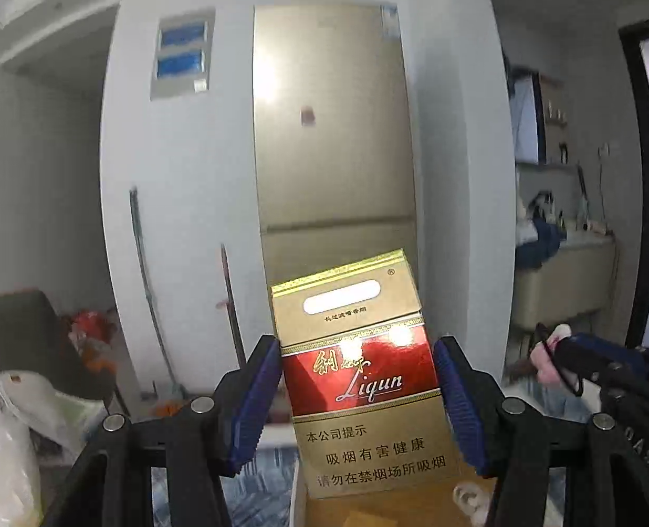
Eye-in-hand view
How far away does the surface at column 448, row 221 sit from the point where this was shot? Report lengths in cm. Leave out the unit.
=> 135
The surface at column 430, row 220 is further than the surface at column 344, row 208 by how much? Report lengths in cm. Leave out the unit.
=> 50
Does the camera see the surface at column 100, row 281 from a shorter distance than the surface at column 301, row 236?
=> no
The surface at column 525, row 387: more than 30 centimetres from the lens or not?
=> yes
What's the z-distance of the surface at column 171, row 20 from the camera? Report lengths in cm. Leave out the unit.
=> 124
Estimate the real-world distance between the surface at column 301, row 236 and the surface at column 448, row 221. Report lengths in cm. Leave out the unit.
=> 70
